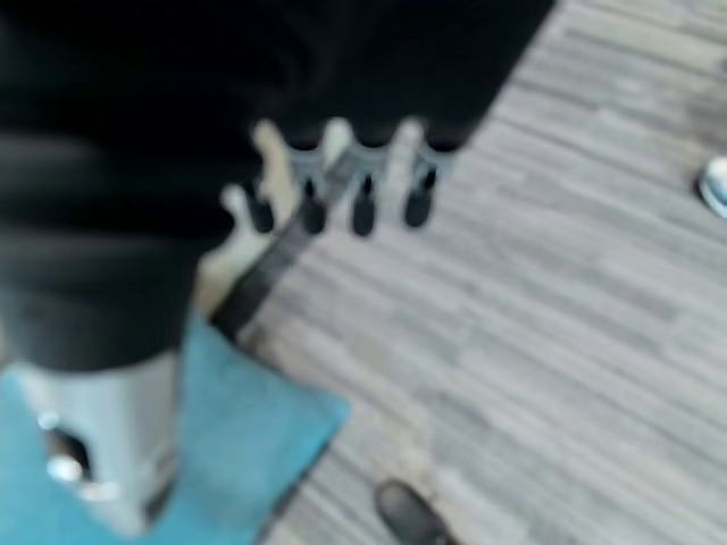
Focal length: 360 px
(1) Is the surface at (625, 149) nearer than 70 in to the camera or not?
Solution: Yes.
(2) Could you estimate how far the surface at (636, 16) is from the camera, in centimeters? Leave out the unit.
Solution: 83.0
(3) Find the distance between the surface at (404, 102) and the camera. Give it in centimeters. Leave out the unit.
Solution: 8.1
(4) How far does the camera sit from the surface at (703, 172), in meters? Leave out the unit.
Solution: 0.656
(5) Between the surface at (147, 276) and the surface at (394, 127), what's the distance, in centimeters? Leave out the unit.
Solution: 7.1
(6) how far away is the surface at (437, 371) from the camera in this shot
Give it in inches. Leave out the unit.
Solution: 22.6
